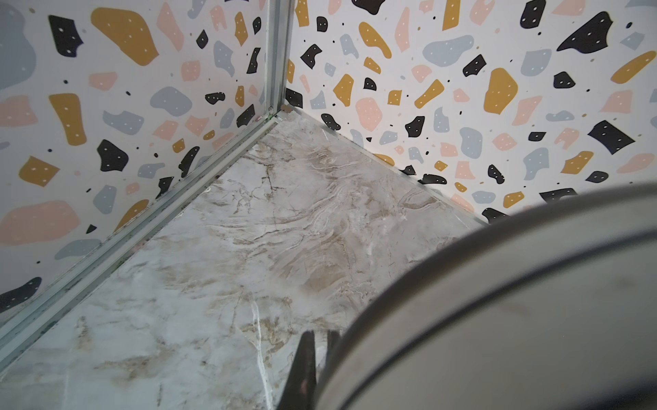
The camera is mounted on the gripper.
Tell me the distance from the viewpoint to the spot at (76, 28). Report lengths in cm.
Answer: 20.3 cm.
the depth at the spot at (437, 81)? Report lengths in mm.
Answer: 372 mm.
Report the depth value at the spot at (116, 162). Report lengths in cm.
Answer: 28.7 cm.
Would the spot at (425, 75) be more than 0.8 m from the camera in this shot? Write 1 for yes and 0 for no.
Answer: 0
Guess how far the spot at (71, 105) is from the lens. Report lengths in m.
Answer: 0.224 m.
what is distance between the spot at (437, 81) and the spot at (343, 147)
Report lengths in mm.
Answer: 190 mm.
